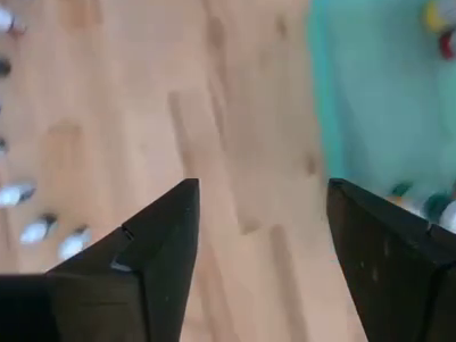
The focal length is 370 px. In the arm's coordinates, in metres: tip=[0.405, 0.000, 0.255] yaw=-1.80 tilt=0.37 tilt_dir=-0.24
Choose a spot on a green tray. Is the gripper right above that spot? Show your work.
Green tray: at (408, 93)
Where the gripper would land: (247, 157)
Gap right in the image ≈ 0.166 m
Gap up in the image ≈ 0.066 m
Image right, in the arm's axes = (cos(yaw), sin(yaw)) = (cos(-1.80), sin(-1.80)) = (-0.227, -0.974)
Image up, in the arm's axes = (-sin(yaw), cos(yaw)) = (0.974, -0.227)
Move = gap right × image right + gap up × image up = 0.166 × (-0.227, -0.974) + 0.066 × (0.974, -0.227) = (0.027, -0.177) m
Goal = tip + move = (0.405, 0.000) + (0.027, -0.177) = (0.432, -0.177) m
Distance to move = √(0.027² + (-0.177)²) = 0.179 m
Lined up (within 0.02 m)? 0.179 ≥ 0.02, so no
